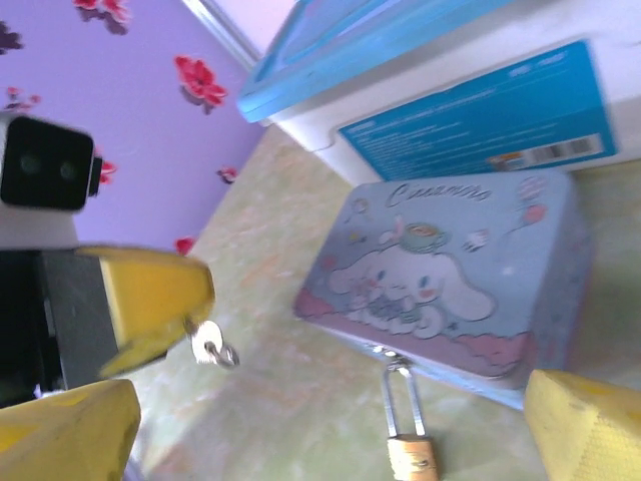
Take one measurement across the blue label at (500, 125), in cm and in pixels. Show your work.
Physical size ≈ 17.7 cm
Endpoints: (368, 163), (602, 96)
Apparent size = √((602 - 368)² + (163 - 96)²) = 243 px
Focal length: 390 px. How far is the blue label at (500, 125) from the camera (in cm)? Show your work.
Distance from the camera = focal length × physical size / apparent size = 390 × 17.7 / 243 = 28.4 cm
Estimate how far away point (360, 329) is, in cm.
25.3
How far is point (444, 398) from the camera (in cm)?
26.9
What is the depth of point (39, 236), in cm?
18.2
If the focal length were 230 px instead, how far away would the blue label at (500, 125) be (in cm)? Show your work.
Distance from the camera = focal length × physical size / apparent size = 230 × 17.7 / 243 = 16.8 cm
